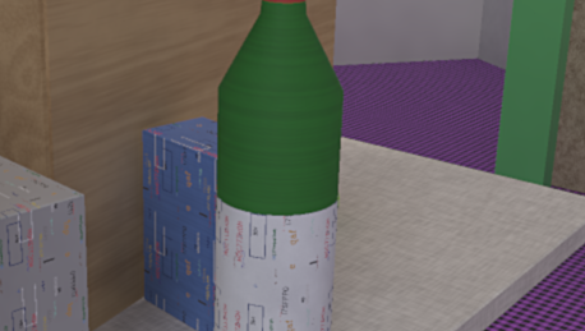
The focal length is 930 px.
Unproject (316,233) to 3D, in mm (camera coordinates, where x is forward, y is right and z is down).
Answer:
(649, 16, 47)

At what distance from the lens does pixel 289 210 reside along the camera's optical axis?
24.96 inches

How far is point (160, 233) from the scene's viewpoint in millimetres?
802

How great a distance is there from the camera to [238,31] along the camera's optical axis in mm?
915

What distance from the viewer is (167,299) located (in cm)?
81.5

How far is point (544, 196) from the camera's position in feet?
3.731

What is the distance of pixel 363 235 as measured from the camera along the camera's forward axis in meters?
1.001

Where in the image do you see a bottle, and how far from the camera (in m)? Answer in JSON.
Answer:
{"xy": [276, 208], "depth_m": 0.633}

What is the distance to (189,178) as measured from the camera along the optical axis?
75.6cm

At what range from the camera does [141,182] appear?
81.0 centimetres
